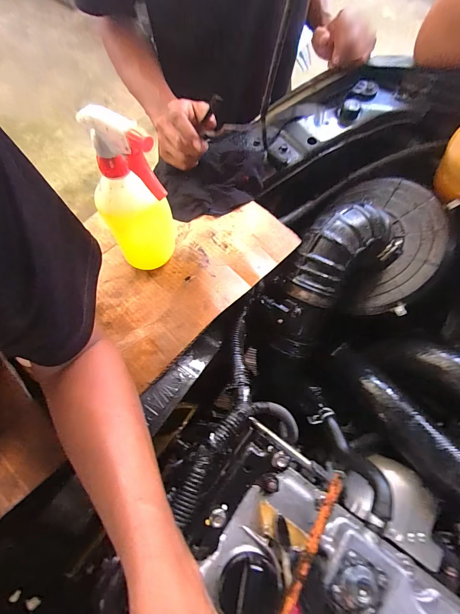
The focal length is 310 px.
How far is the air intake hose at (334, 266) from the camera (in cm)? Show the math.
Edges: (387, 213), (271, 349)
Physical span ≈ 25.7 cm
Apparent span = √((387 − 271)² + (349 − 213)²) = 179 px
Depth = focal length × physical span ÷ apparent span = 310 × 25.7 ÷ 179 = 44.5 cm
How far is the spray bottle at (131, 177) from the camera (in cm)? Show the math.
Edges: (106, 107), (148, 270)
Physical span ≈ 18.6 cm
Apparent span = √((148 − 106)² + (270 − 107)²) = 168 px
Depth = focal length × physical span ÷ apparent span = 310 × 18.6 ÷ 168 = 34.3 cm
